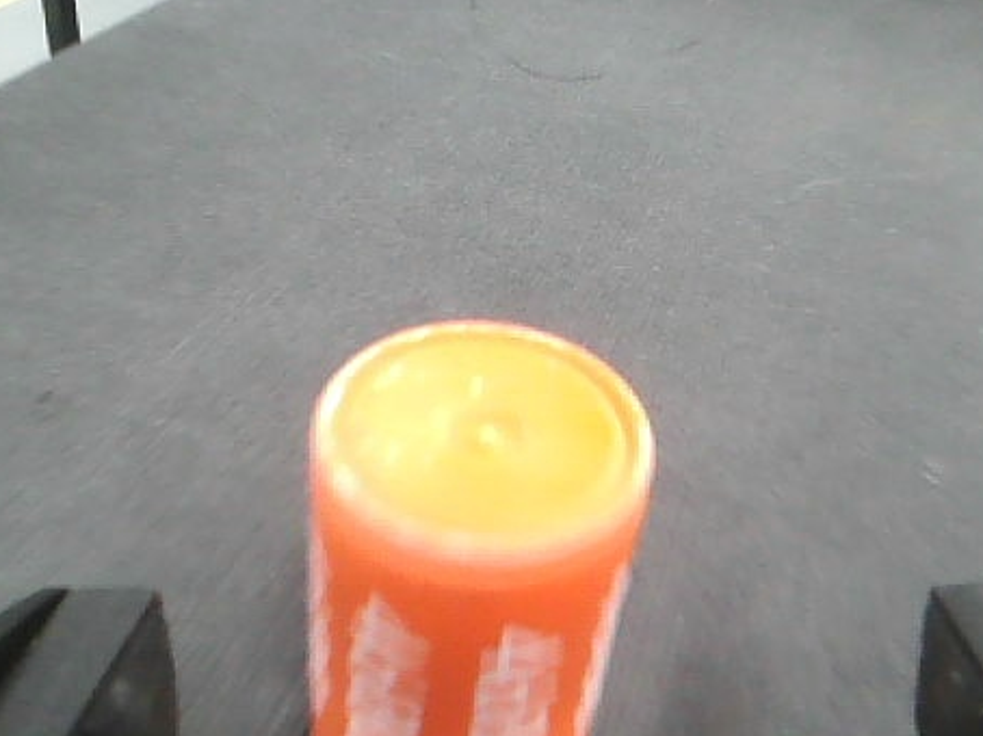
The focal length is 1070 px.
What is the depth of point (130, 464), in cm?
20.6
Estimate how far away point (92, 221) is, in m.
0.26
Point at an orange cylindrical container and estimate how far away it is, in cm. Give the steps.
Pixel: (483, 453)
Opposite edges: (310, 610), (618, 610)
Apparent span = 618 − 310 = 308 px
Actual span ≈ 3.8 cm
Distance from the camera = focal length × actual span / apparent span = 1070 × 3.8 / 308 = 13.2 cm
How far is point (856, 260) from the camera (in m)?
0.30
